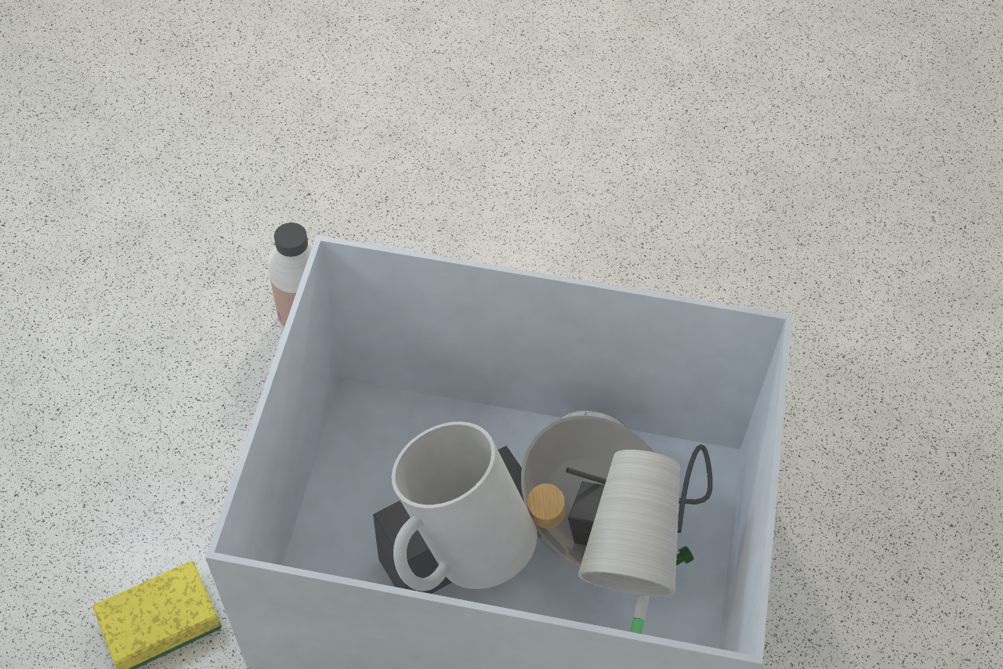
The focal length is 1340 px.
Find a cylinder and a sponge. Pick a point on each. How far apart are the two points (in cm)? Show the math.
Cylinder: at (546, 505), depth ~ 107.2 cm
Sponge: at (157, 616), depth ~ 113.5 cm
Offset in the image plane ~ 34.4 cm
Depth offset = 113.5 - 107.2 = 6.3 cm
Distance = sqrt(offset in the image plane**2 + depth offset**2) = sqrt(34.4**2 + 6.3**2) = 35.0 cm
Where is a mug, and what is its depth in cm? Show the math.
Location: (465, 525)
Edges: (461, 421), (466, 587)
Size in the image = sqrt((466 - 461)**2 + (587 - 421)**2) = 166 px
Actual size ~ 13.2 cm
Distance from the camera = focal length * actual size / size in the image = 1340 * 13.2 / 166 = 106.6 cm
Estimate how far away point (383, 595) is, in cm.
95.5
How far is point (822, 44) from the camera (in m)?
1.581
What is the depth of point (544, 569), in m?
1.195
